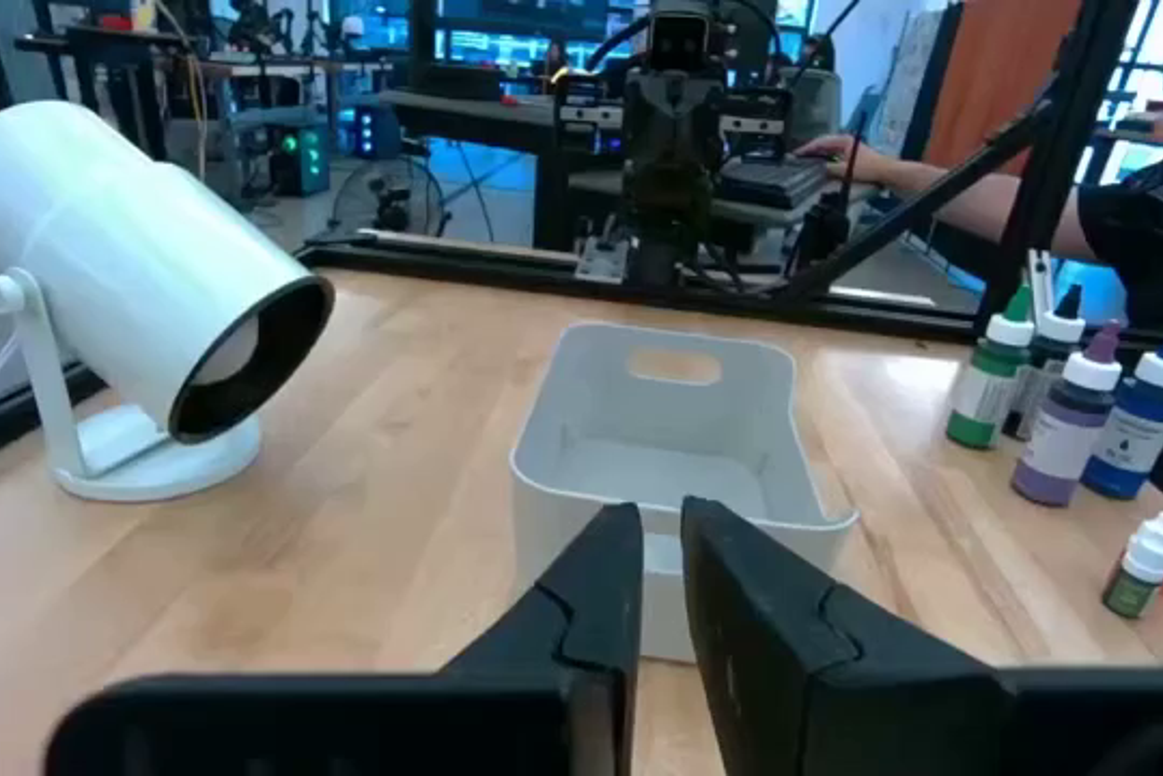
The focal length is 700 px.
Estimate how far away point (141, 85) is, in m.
3.512
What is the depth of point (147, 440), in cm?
39.0
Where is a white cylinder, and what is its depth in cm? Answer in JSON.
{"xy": [166, 279], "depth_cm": 31.5}
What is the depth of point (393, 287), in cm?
71.7
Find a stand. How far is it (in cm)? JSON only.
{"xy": [119, 462], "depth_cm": 37.2}
